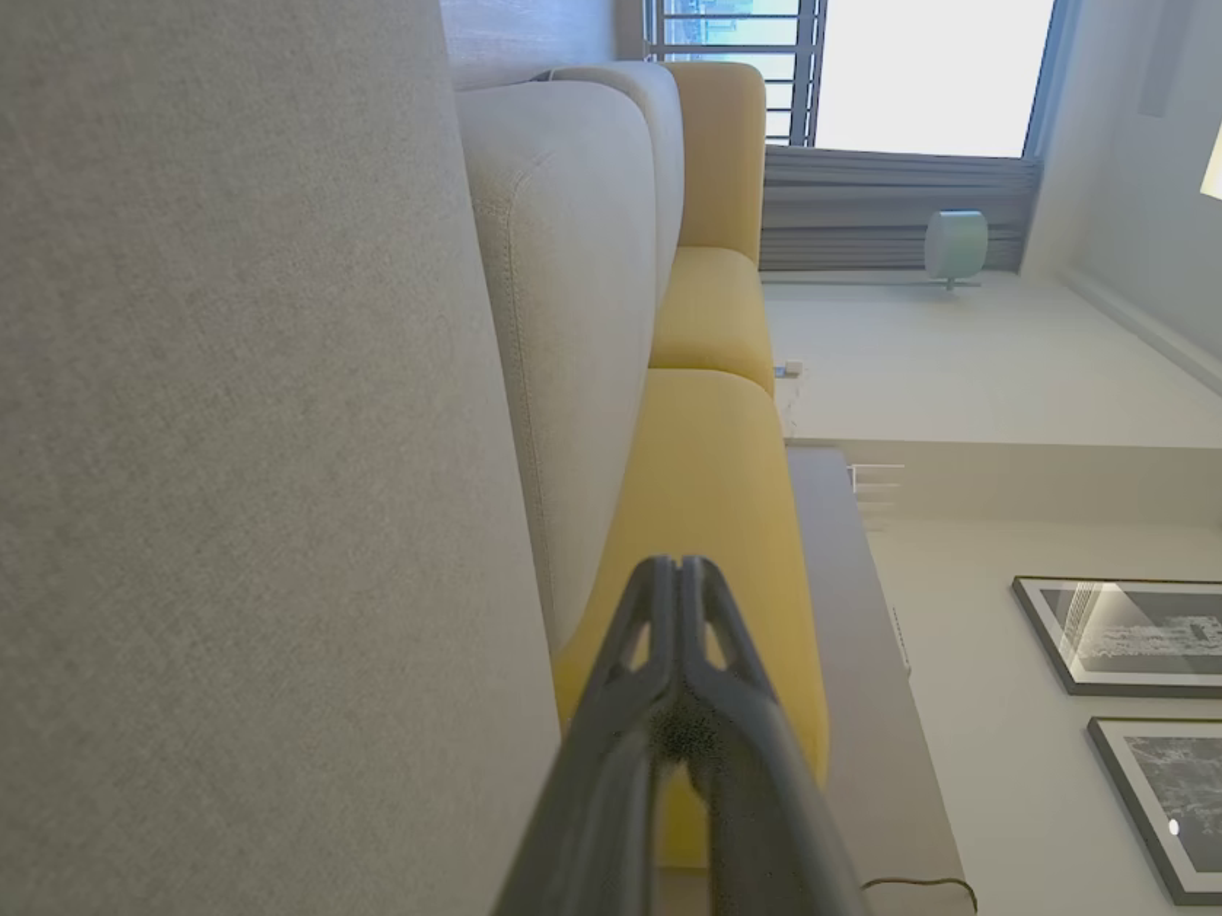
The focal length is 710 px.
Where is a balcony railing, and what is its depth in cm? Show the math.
Location: (739, 9)
Endpoints: (648, 50), (822, 53)
Size in pixels = √((822 − 648)² + (53 − 50)²) = 174 px
True size ≈ 84.8 cm
Depth = focal length × true size / size in pixels = 710 × 84.8 / 174 = 346.0 cm
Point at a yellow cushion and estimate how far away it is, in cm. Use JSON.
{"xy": [707, 501], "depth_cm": 124.7}
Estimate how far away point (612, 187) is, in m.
0.964
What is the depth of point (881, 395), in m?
2.395
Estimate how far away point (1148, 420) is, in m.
2.284
